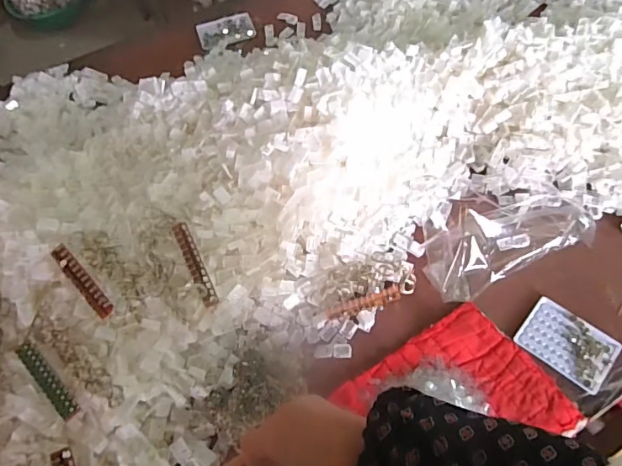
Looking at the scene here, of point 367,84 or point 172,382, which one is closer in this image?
point 172,382

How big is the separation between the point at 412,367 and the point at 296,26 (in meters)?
0.856

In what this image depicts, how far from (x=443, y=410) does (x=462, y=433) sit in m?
0.031

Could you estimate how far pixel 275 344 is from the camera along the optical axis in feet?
2.442

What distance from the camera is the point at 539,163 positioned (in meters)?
0.834

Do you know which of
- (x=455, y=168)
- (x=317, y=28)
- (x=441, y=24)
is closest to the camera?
(x=455, y=168)

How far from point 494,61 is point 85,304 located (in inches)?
31.38

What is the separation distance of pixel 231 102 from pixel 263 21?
474 mm

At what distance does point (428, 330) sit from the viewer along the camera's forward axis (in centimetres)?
72.8

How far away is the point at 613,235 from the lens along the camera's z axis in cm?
77.7

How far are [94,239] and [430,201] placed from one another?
1.710ft

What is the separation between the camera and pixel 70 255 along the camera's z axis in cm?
68.0

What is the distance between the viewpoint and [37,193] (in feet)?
2.563

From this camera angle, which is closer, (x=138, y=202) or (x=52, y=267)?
(x=52, y=267)

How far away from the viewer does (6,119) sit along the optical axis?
3.482 ft

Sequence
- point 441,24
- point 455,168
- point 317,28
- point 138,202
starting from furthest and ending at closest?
point 317,28
point 441,24
point 455,168
point 138,202

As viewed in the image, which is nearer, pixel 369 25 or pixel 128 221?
pixel 128 221

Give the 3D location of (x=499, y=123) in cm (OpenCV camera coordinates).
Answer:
(34.7, -20.2, 86.4)

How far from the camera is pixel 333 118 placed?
29.50 inches

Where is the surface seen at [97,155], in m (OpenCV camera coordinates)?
(-0.372, -0.136, 0.883)

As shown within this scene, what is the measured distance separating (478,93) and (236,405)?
678 mm

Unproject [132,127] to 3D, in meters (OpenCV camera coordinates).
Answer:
(-0.320, -0.191, 0.903)

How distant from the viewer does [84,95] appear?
109.6cm
